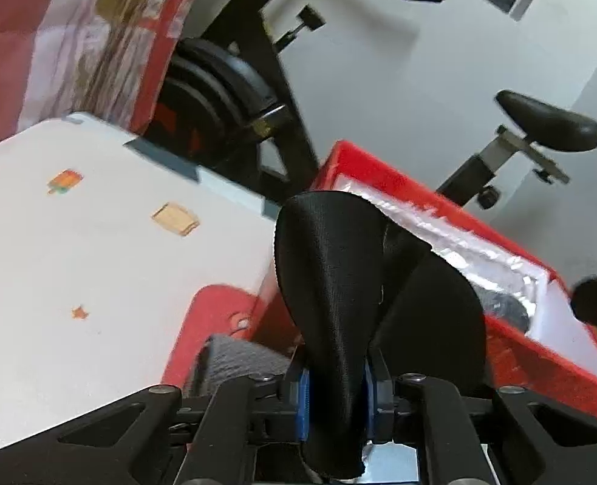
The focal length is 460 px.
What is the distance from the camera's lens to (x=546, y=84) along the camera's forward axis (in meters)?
1.041

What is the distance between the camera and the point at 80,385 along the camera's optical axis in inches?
9.40

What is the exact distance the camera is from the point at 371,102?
3.684 feet

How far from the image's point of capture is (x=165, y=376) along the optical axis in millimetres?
277

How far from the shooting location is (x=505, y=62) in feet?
3.395

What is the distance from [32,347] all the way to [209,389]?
0.117m

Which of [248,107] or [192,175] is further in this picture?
[248,107]

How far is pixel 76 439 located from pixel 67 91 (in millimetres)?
510

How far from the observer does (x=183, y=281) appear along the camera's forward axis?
0.364 metres

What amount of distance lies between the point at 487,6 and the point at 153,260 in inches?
41.69

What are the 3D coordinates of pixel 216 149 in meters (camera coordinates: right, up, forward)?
(-0.168, 0.187, 0.900)

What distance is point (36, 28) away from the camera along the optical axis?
341 mm

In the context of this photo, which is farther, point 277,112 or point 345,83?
point 345,83

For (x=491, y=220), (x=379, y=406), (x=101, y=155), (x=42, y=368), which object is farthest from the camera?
(x=491, y=220)

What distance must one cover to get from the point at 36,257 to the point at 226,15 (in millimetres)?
677

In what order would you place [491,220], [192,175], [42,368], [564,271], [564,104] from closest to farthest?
[42,368], [192,175], [564,271], [564,104], [491,220]

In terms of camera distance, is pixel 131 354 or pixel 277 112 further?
pixel 277 112

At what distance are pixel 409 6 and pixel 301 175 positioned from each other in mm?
530

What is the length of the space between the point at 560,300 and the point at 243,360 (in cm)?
37.9

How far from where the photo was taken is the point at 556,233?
3.062 feet

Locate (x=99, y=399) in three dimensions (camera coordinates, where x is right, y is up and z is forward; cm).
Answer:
(-11.8, -9.1, 23.8)

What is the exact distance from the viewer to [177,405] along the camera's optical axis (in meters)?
0.089

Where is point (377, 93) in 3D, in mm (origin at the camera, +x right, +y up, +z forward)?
(198, 383, 1112)
